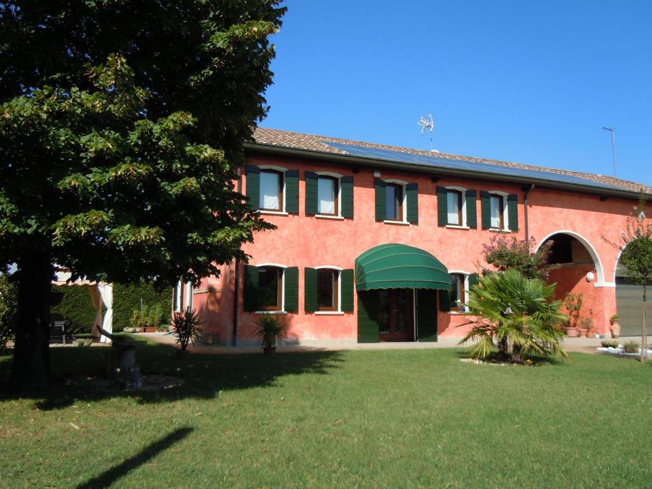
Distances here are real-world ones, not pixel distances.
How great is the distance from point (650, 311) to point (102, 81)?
89.7 ft

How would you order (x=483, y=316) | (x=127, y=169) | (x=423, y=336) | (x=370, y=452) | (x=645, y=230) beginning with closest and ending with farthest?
(x=370, y=452) < (x=127, y=169) < (x=483, y=316) < (x=645, y=230) < (x=423, y=336)

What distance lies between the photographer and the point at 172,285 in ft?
29.9

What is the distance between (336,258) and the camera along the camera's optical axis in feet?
62.7

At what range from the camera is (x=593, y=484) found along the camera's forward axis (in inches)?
186

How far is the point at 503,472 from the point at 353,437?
1.86 metres

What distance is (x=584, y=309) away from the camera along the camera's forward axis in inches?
977

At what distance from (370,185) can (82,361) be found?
11686 mm

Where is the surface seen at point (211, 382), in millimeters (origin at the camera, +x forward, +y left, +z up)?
(10000, 2193, -2630)

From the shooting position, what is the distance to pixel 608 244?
24.6 m

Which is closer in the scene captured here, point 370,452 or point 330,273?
point 370,452

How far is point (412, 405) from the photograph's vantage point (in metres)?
8.11

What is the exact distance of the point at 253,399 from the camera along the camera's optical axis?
8422mm

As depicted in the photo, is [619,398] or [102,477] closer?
[102,477]

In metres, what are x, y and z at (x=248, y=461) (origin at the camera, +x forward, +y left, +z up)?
(5.36, 0.79, -2.22)

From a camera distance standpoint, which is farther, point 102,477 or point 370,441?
point 370,441

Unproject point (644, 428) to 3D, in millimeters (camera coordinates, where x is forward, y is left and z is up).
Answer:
(6820, -4138, -2398)

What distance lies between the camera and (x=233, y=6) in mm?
8516

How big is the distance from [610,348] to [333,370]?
1087cm

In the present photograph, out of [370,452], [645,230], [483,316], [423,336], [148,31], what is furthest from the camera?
[423,336]

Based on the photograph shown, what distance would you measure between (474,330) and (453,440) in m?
7.51

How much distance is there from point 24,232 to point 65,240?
0.77 m

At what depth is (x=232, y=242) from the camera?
8.49 m
